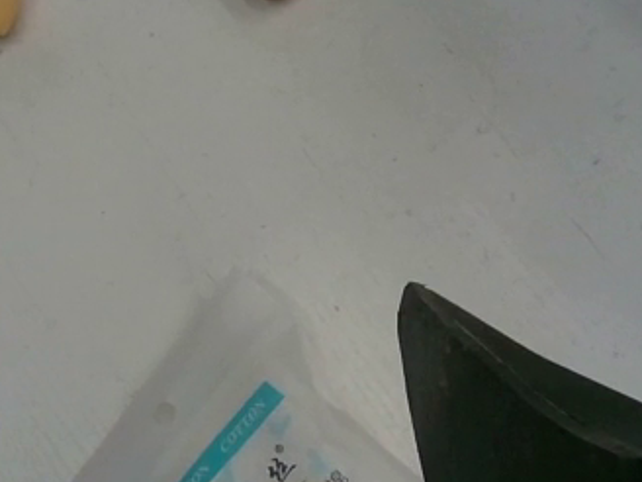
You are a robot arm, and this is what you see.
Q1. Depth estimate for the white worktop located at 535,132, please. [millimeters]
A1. The camera is 333 mm from the white worktop located at 535,132.

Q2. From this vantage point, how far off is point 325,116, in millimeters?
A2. It's about 332 mm away.

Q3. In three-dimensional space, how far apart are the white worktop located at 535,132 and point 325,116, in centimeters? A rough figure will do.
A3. Approximately 9 cm.

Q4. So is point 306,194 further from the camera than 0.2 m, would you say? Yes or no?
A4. Yes

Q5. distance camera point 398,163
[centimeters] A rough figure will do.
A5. Close to 33 cm.

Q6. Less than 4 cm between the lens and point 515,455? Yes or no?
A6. No

